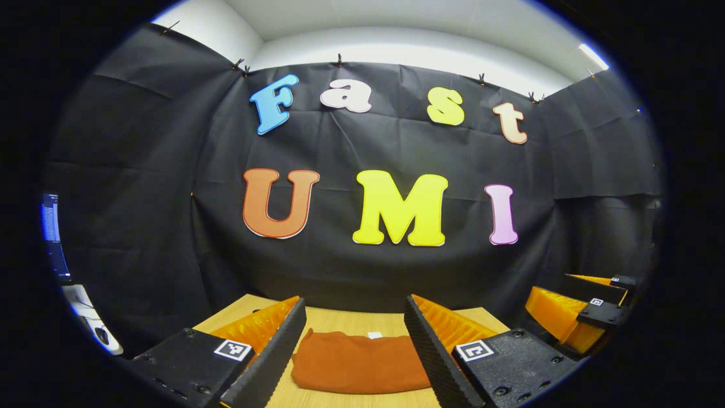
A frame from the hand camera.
> From where this photo was taken, how far away is the surface at column 332, row 257?
about 776 millimeters
> What is the depth value of the surface at column 265, row 132?
about 855 millimeters
> What's the distance to the surface at column 397, row 298 from the camera position?
about 768 millimeters
> Estimate the true distance between the surface at column 332, row 257 and the surface at column 494, row 310.
about 851 millimeters
